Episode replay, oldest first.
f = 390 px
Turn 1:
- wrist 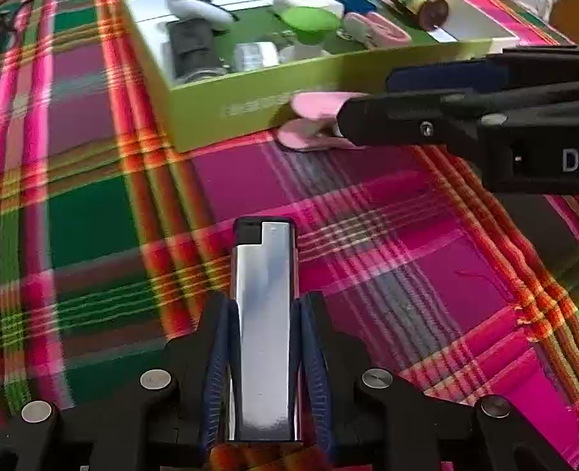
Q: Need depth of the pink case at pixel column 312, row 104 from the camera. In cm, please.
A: 15.6
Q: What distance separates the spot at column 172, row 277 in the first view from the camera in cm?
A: 13.4
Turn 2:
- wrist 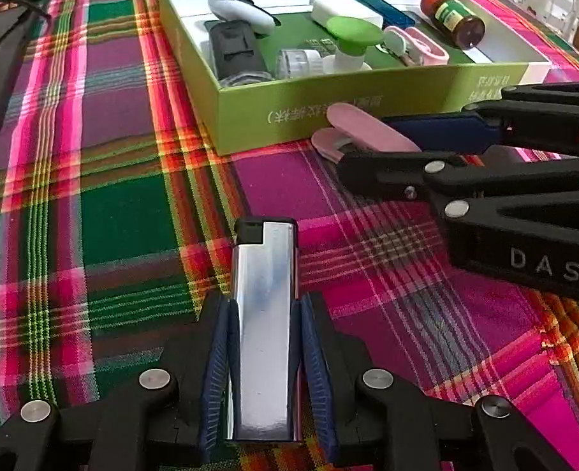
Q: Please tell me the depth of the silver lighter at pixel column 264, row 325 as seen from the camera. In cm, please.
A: 11.7
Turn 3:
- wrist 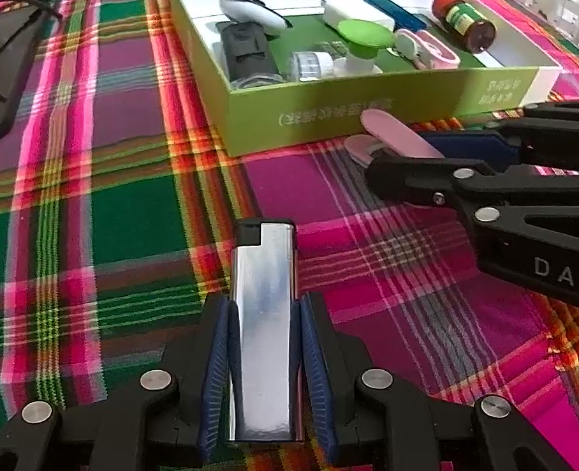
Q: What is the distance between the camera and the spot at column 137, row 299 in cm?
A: 12.7
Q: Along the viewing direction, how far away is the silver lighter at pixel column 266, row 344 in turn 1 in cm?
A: 11.4
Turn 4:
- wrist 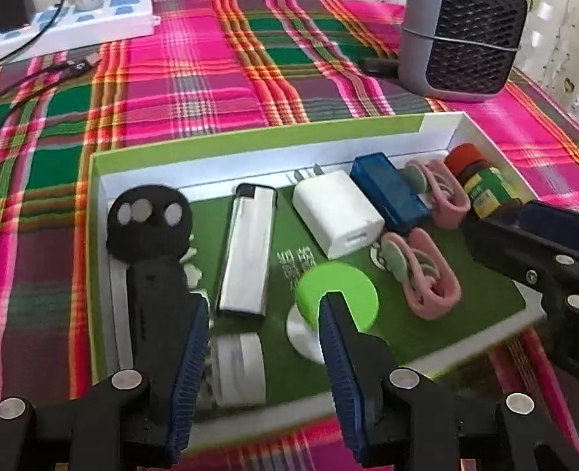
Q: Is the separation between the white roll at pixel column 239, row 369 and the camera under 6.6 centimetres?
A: No.
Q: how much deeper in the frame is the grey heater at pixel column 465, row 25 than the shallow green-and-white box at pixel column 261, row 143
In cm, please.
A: 4.6
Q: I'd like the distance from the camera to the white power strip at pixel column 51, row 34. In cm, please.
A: 29.4
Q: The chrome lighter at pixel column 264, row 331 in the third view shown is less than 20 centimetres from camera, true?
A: Yes.
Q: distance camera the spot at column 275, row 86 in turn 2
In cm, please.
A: 14.4
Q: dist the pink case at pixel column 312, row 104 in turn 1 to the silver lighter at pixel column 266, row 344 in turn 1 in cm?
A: 9.7
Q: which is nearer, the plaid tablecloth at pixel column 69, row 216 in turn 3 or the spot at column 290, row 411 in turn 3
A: spot at column 290, row 411 in turn 3
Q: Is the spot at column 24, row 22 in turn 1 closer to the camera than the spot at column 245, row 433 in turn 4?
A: No.
